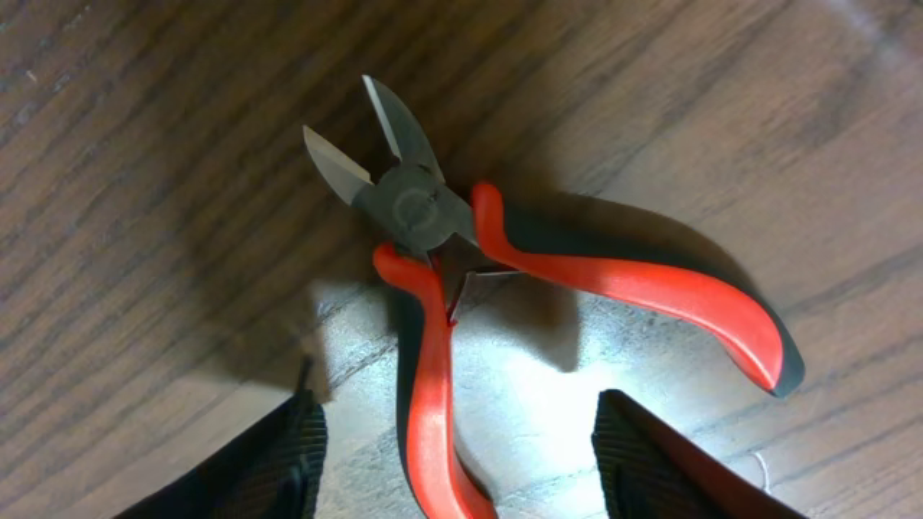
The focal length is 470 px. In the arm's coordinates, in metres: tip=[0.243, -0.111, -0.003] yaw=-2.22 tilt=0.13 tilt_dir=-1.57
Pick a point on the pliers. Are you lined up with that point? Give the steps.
Pliers: pixel (623, 271)
Spot straight below the gripper: (456, 429)
Offset right in the image ≈ 0.031 m
Offset up in the image ≈ 0.034 m
Image right, in the arm's axes = (cos(yaw), sin(yaw)) = (cos(-2.22), sin(-2.22)) = (-0.605, -0.797)
Image up, in the arm's axes = (-sin(yaw), cos(yaw)) = (0.797, -0.605)
Move = offset right × image right + offset up × image up = 0.031 × (-0.605, -0.797) + 0.034 × (0.797, -0.605) = (0.008, -0.045) m
Target = tip + move = (0.243, -0.111) + (0.008, -0.045) = (0.251, -0.156) m
Length of the move = √(0.008² + (-0.045)²) = 0.046 m
Lined up (within 0.02 m)? 0.046 ≥ 0.02, so no
